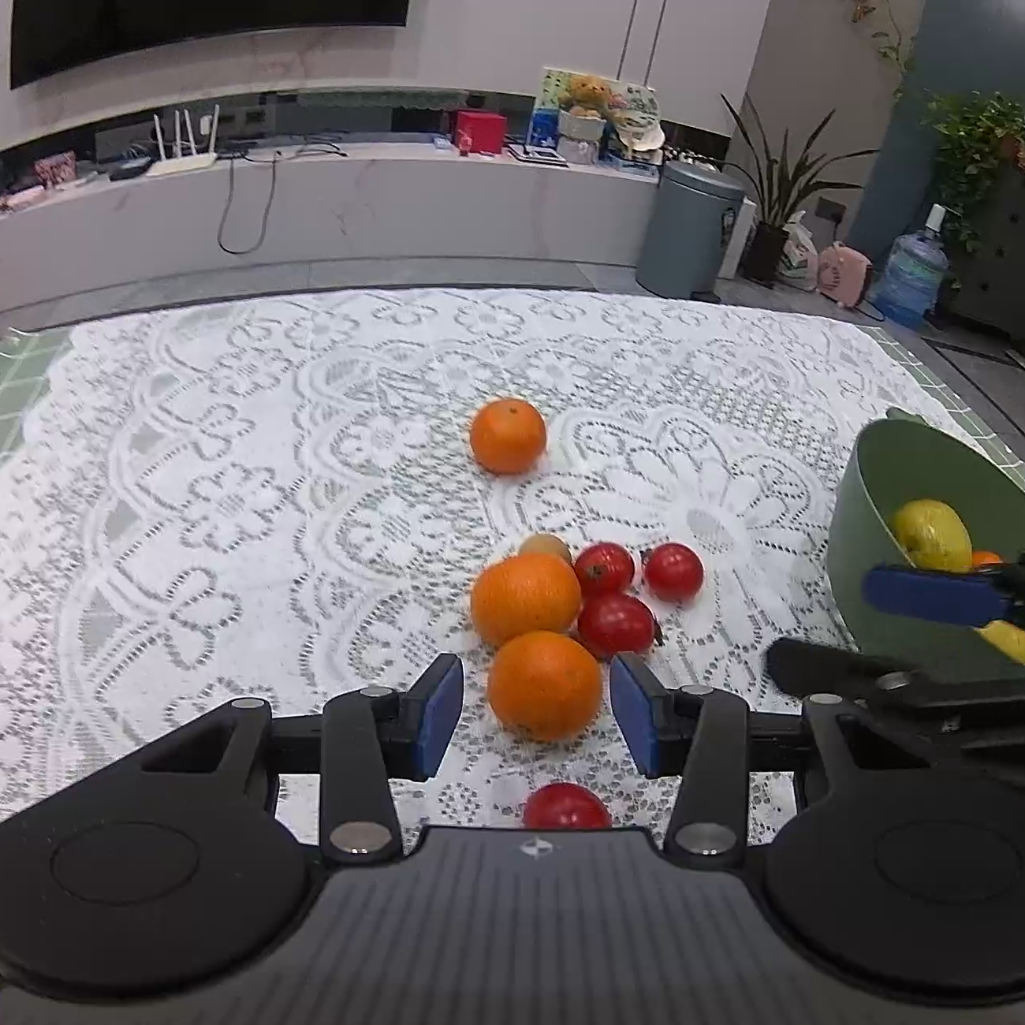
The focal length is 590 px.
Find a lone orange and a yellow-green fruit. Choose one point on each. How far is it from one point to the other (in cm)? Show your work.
Lone orange: pixel (507, 436), depth: about 32.1 cm
Yellow-green fruit: pixel (931, 534), depth: about 28.7 cm
Offset in the image plane: about 25.2 cm
Depth offset = 32.1 - 28.7 = 3.4 cm
Total distance = sqrt(offset in the image plane^2 + depth offset^2) = sqrt(25.2^2 + 3.4^2) = 25.4 cm
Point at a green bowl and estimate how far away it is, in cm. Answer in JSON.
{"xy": [860, 505], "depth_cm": 26.0}
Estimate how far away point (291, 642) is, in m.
0.243
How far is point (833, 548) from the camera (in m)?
0.299
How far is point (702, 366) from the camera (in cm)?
48.6
